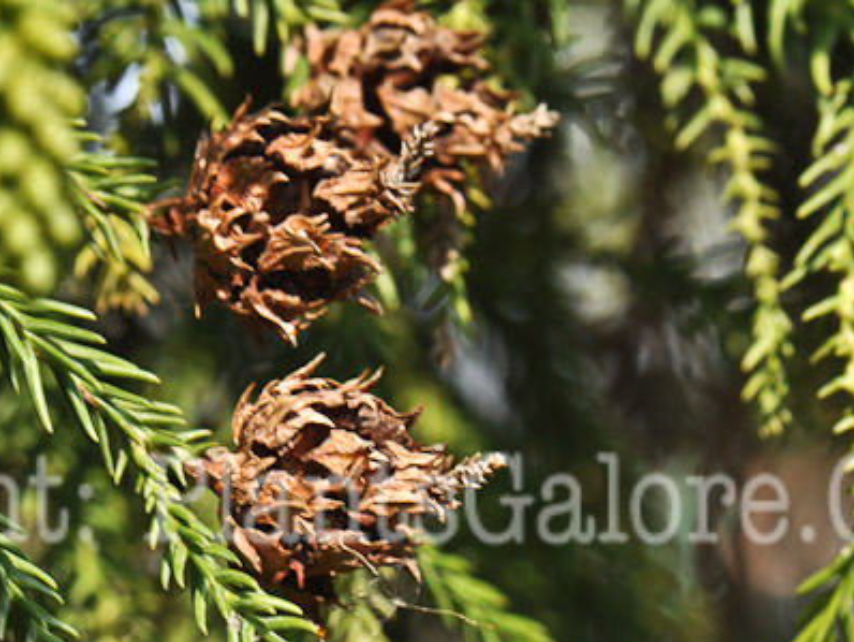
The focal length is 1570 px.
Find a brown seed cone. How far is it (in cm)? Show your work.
Location: (329, 482)
Edge pixels: (194, 475), (503, 464)
Size in the image = √((503 - 194)² + (475 - 464)²) = 309 px
Actual size ≈ 2.5 cm
Depth = focal length × actual size / size in the image = 1570 × 2.5 / 309 = 12.7 cm
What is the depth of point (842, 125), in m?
0.162
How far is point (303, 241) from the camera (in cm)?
13.1
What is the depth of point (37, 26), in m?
0.098
